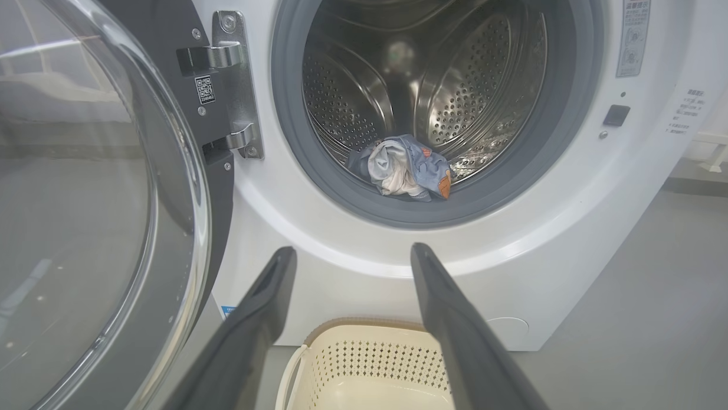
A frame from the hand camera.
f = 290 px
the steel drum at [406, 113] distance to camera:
61.8 cm.
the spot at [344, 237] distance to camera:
38.9 cm.
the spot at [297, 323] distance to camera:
47.7 cm.
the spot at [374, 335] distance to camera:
44.9 cm.
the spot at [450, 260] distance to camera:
41.1 cm.
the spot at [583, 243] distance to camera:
37.3 cm.
